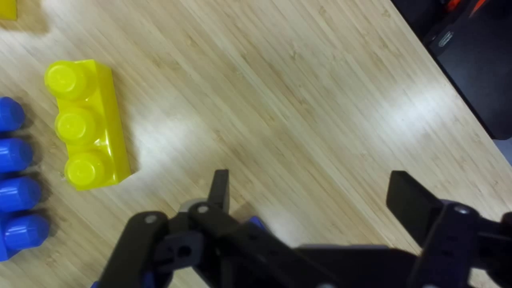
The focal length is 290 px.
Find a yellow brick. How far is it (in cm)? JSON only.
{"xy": [92, 127], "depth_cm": 21.1}
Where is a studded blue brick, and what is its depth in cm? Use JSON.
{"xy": [18, 194], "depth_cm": 22.3}
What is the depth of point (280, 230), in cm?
28.6
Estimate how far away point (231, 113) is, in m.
0.269
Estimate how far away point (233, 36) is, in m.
0.267
